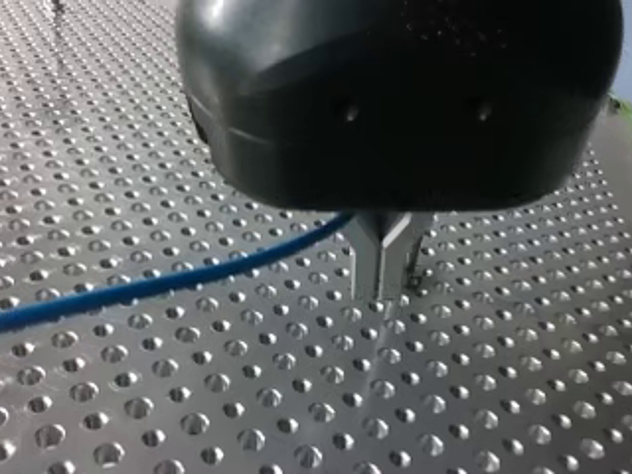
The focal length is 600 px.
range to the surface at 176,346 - 23.3 centimetres
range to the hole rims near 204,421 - 20.5 centimetres
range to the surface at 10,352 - 21.8 centimetres
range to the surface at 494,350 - 26.0 centimetres
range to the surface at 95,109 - 41.2 centimetres
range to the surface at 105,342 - 22.9 centimetres
